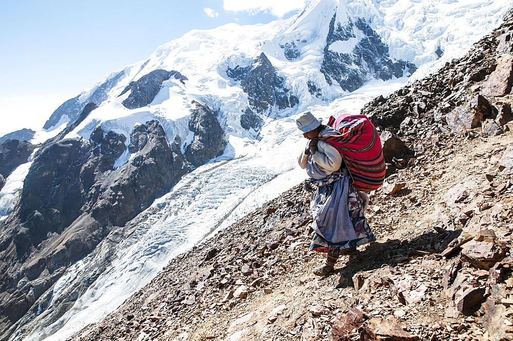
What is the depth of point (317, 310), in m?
2.693
